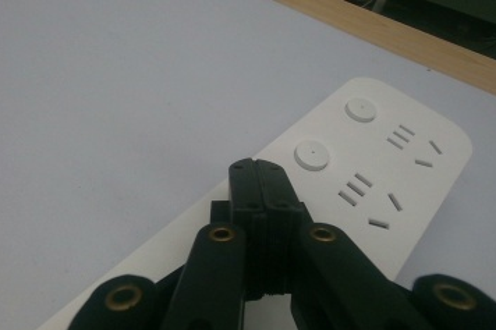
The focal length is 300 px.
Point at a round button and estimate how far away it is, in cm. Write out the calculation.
Pixel: (311, 153)
Edges: (294, 155), (329, 155)
Size in the image = 329 - 294 = 35 px
Real size ~ 1.5 cm
Distance from the camera = focal length * real size / size in the image = 300 * 1.5 / 35 = 12.9 cm
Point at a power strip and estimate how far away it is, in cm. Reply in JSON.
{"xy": [372, 155], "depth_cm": 13.2}
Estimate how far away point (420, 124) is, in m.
0.15
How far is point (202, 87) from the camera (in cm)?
19.4
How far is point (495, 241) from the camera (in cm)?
14.8
